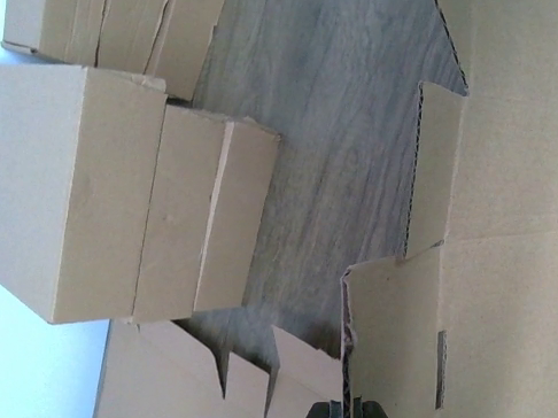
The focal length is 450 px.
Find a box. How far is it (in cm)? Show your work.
Position in the image: (66, 136)
Endpoints: (69, 67), (69, 320)
Span in the image = 320 − 67 = 253 px
Real span ≈ 17.9 cm
Depth = focal length × real span / span in the image = 450 × 17.9 / 253 = 31.8 cm
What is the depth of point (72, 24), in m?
0.423
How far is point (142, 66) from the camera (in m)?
0.480
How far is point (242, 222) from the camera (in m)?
0.440
